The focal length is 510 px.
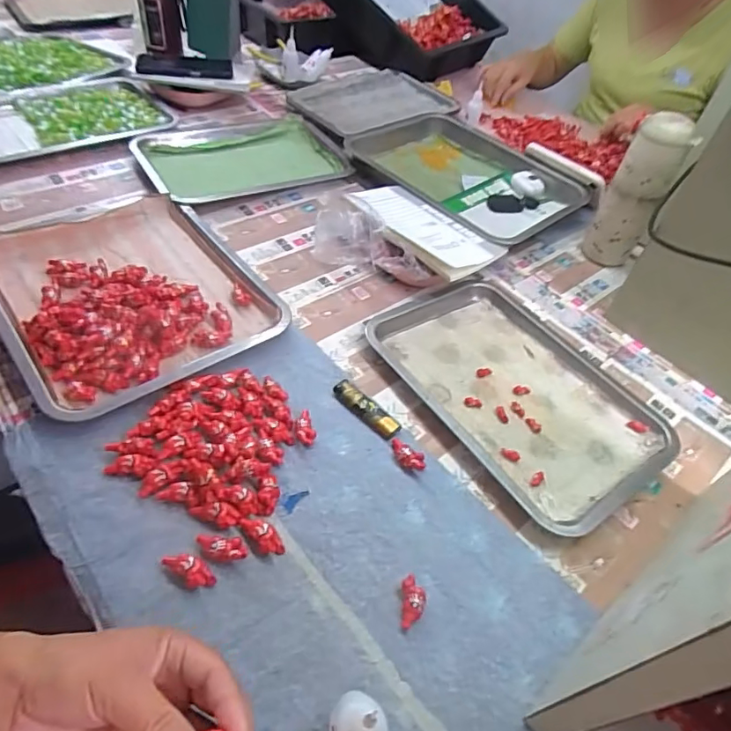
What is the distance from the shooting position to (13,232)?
1.984 ft

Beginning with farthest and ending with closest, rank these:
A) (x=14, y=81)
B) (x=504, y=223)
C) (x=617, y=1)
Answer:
(x=617, y=1) > (x=14, y=81) > (x=504, y=223)

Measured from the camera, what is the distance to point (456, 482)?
1.581 feet

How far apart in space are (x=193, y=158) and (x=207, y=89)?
7.64 inches

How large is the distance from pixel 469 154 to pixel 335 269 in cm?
42.9

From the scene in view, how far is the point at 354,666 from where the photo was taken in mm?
367

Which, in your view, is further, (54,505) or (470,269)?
(470,269)

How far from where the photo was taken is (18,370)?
0.499 m

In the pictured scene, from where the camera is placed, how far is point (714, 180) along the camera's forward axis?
0.522 metres

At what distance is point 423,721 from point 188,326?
0.427m

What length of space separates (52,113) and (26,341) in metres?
0.514

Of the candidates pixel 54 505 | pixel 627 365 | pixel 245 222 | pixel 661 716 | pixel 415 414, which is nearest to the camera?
pixel 661 716

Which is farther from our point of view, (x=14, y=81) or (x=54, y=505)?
(x=14, y=81)

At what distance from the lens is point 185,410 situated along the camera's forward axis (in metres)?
0.481

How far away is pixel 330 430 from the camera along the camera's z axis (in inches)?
19.75

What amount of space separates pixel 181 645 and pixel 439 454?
279 mm

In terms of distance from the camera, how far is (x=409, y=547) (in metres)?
0.433

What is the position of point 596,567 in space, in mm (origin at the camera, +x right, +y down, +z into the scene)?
(201, 176, 442)

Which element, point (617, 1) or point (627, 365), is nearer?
point (627, 365)

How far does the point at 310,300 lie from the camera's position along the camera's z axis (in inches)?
24.64

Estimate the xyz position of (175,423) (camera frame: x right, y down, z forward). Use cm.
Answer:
(-17.6, 5.3, 47.0)

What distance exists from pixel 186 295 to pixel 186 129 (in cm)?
42.5

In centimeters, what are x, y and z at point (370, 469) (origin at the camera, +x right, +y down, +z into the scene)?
(0.5, 9.8, 47.8)
